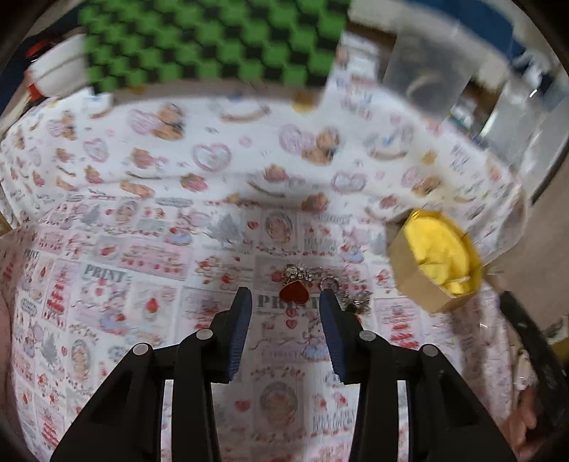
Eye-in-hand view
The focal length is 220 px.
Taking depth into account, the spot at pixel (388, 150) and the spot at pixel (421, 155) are four centimetres apart.
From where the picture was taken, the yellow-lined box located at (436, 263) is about twenty-one centimetres away.
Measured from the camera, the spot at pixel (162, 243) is eighteen centimetres away.
